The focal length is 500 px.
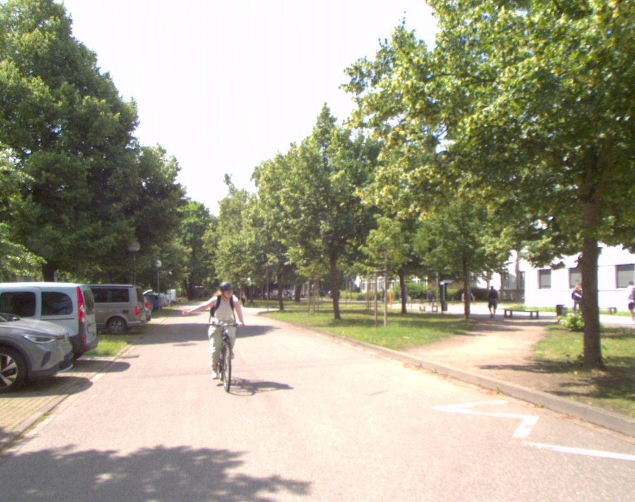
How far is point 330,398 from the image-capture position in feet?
24.4

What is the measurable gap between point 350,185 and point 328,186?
3.51 feet

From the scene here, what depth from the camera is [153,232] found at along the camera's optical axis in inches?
867

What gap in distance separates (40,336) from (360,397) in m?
5.48

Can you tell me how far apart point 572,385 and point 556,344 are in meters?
6.39

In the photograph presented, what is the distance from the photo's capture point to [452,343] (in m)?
13.5

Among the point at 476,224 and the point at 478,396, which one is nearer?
the point at 478,396

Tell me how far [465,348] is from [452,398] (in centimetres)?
592

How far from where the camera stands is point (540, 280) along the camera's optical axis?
127 feet

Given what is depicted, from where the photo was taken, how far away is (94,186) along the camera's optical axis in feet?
76.5

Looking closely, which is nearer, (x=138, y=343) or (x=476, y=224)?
(x=138, y=343)

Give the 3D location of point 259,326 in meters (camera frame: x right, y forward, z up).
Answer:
(-2.79, 22.90, -3.54)

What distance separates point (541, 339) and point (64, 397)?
13.1 metres

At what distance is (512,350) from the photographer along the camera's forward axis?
12384mm

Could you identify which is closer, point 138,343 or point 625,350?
point 625,350

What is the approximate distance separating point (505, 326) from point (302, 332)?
897 cm

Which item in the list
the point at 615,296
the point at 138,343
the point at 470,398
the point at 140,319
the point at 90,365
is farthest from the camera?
the point at 615,296

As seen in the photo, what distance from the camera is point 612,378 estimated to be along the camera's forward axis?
8.29 meters

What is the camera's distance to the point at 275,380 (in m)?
9.04

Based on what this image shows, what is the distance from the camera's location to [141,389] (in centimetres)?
855

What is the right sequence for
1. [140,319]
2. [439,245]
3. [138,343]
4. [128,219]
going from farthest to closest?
[439,245] → [128,219] → [140,319] → [138,343]

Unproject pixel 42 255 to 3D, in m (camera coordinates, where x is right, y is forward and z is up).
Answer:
(-10.26, 18.00, -0.18)

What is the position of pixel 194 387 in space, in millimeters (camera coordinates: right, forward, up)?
(-2220, 8571, -2446)
